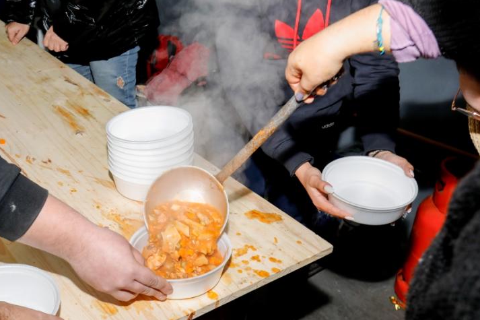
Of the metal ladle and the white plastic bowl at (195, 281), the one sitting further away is the metal ladle.
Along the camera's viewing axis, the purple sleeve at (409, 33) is 69.2 cm out.
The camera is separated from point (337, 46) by 75.1 cm.
